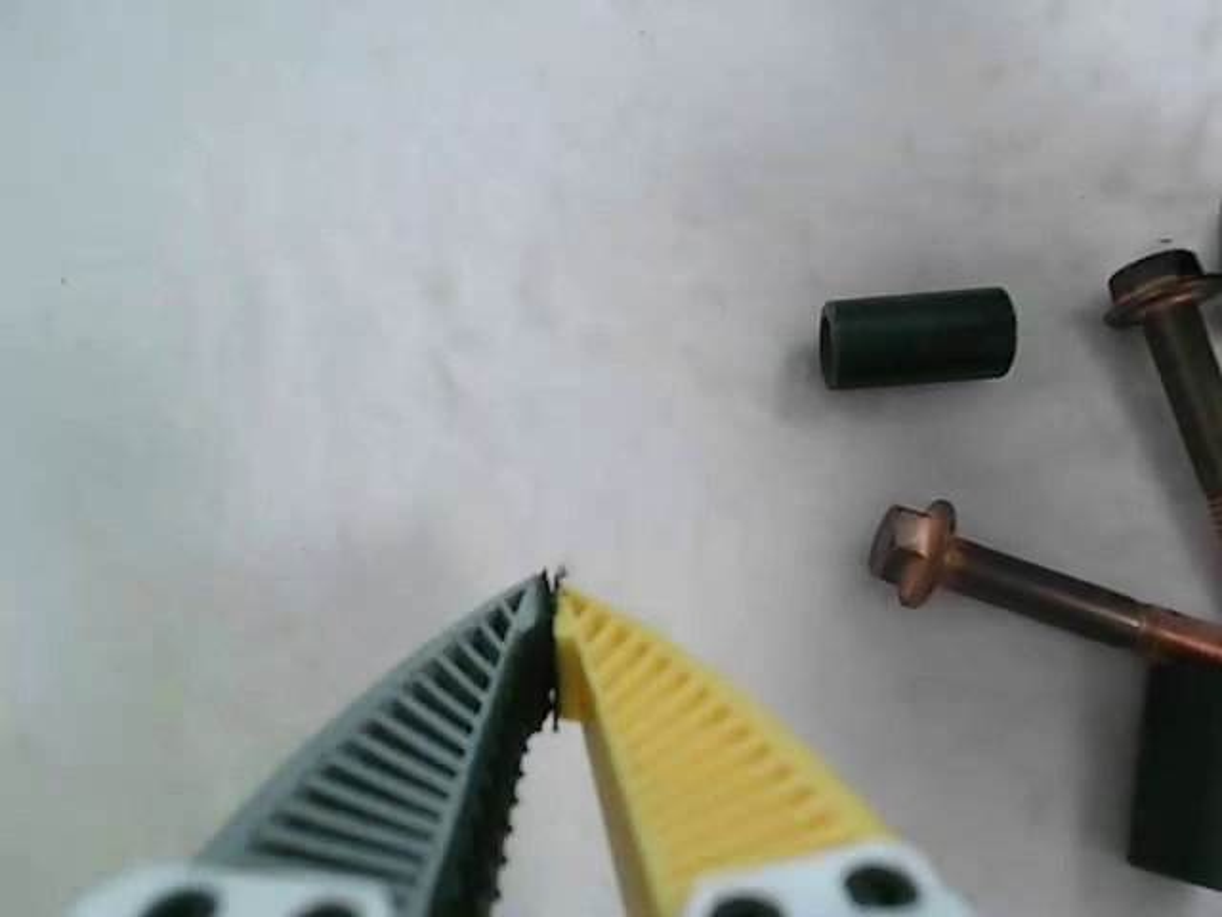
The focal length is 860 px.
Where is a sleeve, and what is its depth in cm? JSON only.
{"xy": [917, 339], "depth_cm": 17.4}
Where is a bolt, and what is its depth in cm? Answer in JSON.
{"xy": [1032, 591], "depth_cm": 16.7}
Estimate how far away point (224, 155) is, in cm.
23.9
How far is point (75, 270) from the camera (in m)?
0.235
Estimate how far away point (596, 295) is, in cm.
21.1
